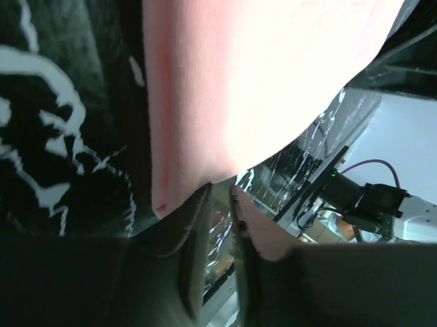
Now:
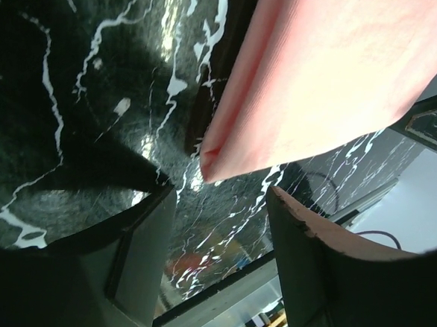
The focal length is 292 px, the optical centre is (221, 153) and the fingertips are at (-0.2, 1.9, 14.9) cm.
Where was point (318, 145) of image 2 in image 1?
[283, 141]
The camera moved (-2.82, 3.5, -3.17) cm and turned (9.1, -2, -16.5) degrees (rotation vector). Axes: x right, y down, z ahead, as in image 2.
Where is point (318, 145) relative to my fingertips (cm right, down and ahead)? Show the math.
In image 1: (283, 141)
Lens distortion: small
With the camera's turn undone = (283, 141) rotated by (-9.1, 2, 16.5) degrees = (289, 207)
Shift in y = 207 − 145 = 62 px
Pixels from centre = 207 − 153 = 54 px
Depth = (focal length × move down − pixels from centre × move ahead) ÷ shift = (292 × 3.5 − 54 × (-3.17)) ÷ 62 = (1022 − (-171.18)) ÷ 62 = 1193.18 ÷ 62 = 19.2 cm
Right of the camera = (x − centre x) × depth ÷ focal length = (318 − 221) × 19.2 ÷ 292 = 6.4 cm
Down from the camera = (y − centre y) × depth ÷ focal length = (145 − 153) × 19.2 ÷ 292 = -0.5 cm
From the fingertips = (right, down, depth) − fingertips = (6.4, -0.5, 19.2) − (-0.2, 1.9, 14.9) = (6.6, -2.4, 4.3) cm
Is that point where the fingertips would close? no
